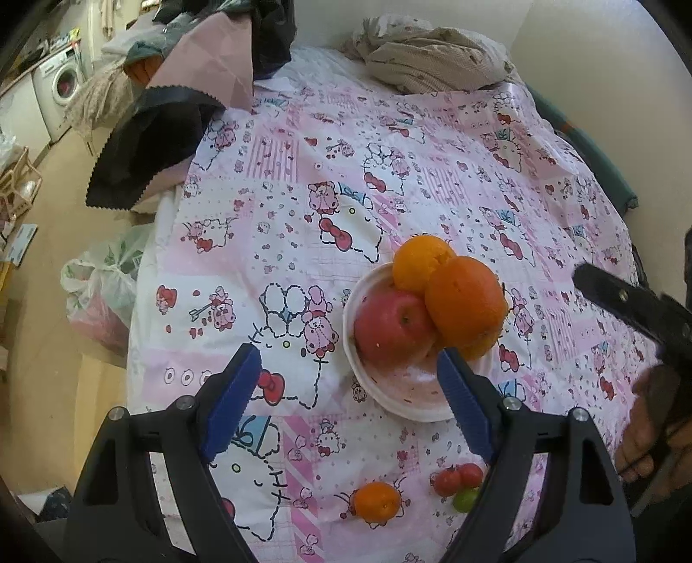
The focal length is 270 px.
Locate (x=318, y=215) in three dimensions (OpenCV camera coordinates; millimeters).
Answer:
(-41, -86, 361)

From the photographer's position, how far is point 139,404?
0.186 meters

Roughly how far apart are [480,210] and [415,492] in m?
0.476

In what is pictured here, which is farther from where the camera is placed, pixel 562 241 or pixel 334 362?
pixel 562 241

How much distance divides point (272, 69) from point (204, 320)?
63.2 centimetres

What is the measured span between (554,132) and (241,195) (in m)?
1.207

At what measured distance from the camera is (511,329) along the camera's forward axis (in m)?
0.343

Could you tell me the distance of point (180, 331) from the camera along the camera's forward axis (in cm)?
23.9

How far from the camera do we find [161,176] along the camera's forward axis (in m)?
0.309

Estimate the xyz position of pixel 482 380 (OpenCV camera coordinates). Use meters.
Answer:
(0.050, 0.038, 0.084)

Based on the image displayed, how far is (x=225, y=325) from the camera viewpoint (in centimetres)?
25.6

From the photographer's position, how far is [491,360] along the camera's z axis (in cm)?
28.9

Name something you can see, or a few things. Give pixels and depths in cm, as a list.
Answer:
- apple (392, 327): 23.9 cm
- mandarin (375, 503): 17.2 cm

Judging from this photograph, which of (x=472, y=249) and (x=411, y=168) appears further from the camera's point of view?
(x=411, y=168)

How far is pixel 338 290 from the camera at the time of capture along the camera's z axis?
1.031 ft

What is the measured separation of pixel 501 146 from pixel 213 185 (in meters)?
0.742

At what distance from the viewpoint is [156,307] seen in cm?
23.8

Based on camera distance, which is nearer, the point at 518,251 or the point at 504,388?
the point at 504,388
